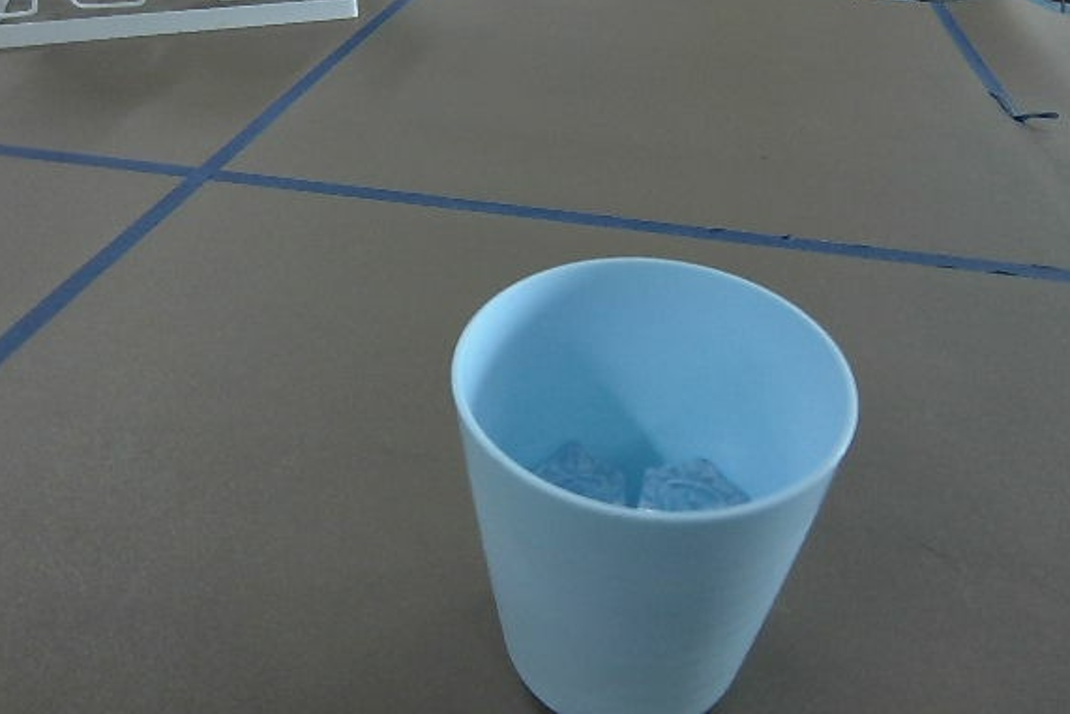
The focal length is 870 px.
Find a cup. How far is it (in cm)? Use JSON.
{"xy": [651, 362], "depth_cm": 20.7}
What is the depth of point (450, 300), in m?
0.330
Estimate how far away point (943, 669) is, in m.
0.210
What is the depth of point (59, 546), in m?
0.231
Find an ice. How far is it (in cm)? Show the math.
Location: (694, 484)
Opposite edges: (643, 485), (735, 485)
Size in the image = 735 − 643 = 92 px
Actual size ≈ 2.2 cm
Depth = focal length × actual size ÷ size in the image = 870 × 2.2 ÷ 92 = 20.8 cm
